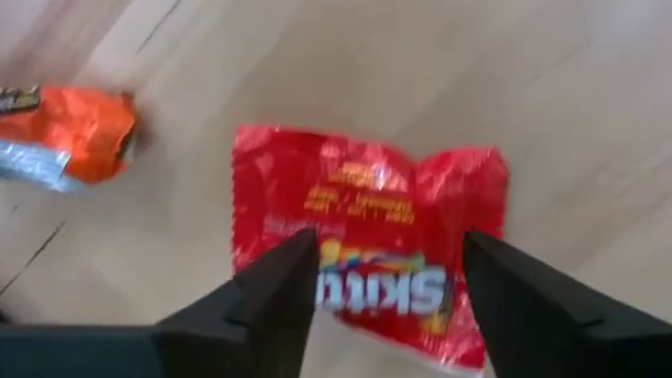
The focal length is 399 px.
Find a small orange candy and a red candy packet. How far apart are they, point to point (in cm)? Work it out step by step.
Small orange candy: at (57, 140), depth ≈ 12.2 cm
Red candy packet: at (370, 195), depth ≈ 11.3 cm
Offset in the image plane ≈ 9.8 cm
Depth offset = 12.2 - 11.3 = 0.9 cm
Straight-line distance = sqrt(offset in the image plane^2 + depth offset^2) = sqrt(9.8^2 + 0.9^2) = 9.8 cm
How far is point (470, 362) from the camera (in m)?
0.13
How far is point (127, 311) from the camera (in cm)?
15.3
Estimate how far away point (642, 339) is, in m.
0.05
